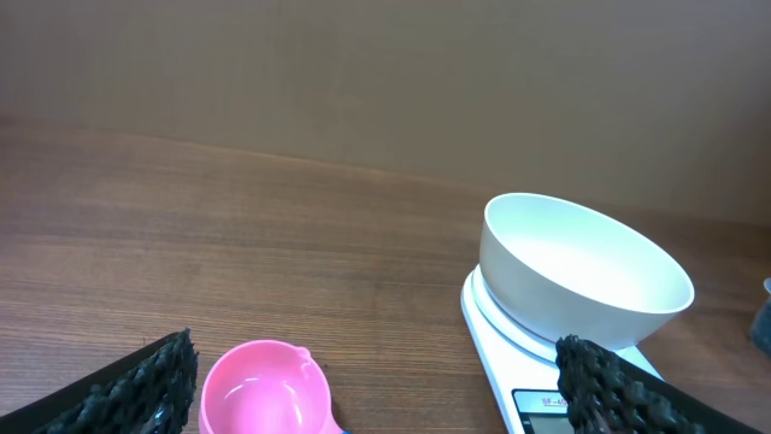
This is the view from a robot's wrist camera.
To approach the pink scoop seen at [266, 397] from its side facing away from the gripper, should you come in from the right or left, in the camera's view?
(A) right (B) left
(B)
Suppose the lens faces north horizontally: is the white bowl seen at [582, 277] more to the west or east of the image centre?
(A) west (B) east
(B)
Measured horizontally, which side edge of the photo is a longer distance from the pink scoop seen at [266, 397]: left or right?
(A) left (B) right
(B)
